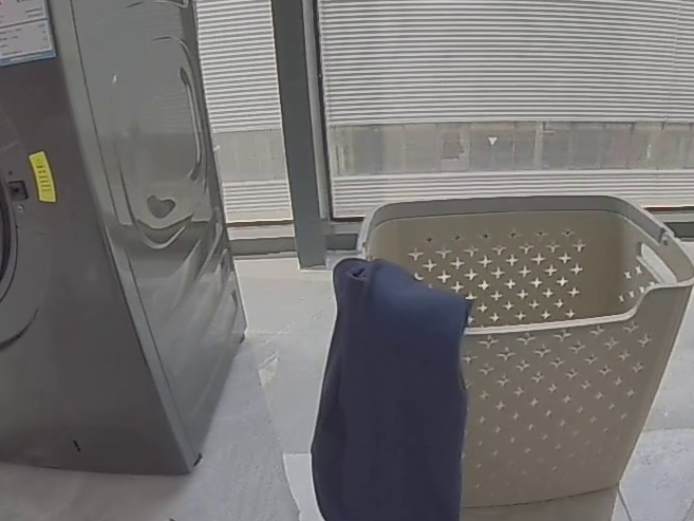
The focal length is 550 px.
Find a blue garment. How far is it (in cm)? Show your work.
Pixel: (389, 429)
Edges: (315, 424), (465, 434)
Apparent size = √((465 − 315)² + (434 − 424)²) = 150 px
Physical size ≈ 15.3 cm
Distance from the camera = focal length × physical size ÷ apparent size = 550 × 15.3 ÷ 150 = 56.1 cm
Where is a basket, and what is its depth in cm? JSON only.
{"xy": [544, 329], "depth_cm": 54.5}
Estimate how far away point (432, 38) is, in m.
1.22
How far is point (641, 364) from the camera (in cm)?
59.2
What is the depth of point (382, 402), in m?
0.52
